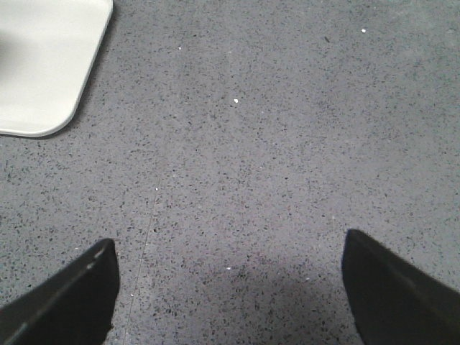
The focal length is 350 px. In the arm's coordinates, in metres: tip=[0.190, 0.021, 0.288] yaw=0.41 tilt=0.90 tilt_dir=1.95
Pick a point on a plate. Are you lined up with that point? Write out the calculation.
Plate: at (43, 65)
Spot straight below the gripper: (229, 328)
Gap right in the picture ≈ -0.197 m
Gap up in the picture ≈ 0.258 m
Picture right, in the arm's axes = (cos(yaw), sin(yaw)) = (cos(0.41), sin(0.41)) = (0.917, 0.399)
Picture up, in the arm's axes = (-sin(yaw), cos(yaw)) = (-0.399, 0.917)
Move = gap right × picture right + gap up × picture up = -0.197 × (0.917, 0.399) + 0.258 × (-0.399, 0.917) = (-0.284, 0.158) m
Goal = tip + move = (0.190, 0.021) + (-0.284, 0.158) = (-0.094, 0.179) m
Length of the move = √((-0.284)² + 0.158²) = 0.325 m
Lined up (within 0.02 m)? 0.325 ≥ 0.02, so no
